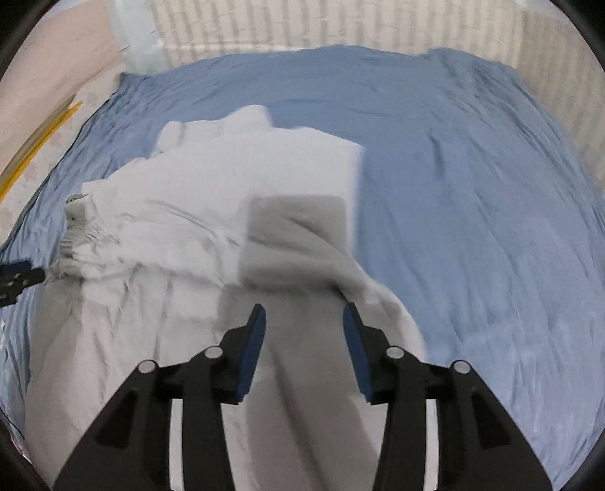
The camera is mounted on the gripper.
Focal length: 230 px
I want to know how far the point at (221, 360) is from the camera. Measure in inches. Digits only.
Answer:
2.8
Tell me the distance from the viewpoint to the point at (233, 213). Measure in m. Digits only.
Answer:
0.186
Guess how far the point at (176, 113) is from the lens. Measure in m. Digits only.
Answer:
0.480
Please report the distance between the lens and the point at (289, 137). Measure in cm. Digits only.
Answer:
22.9
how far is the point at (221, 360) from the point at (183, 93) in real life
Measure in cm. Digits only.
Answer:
83.7
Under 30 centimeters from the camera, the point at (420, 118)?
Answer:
no
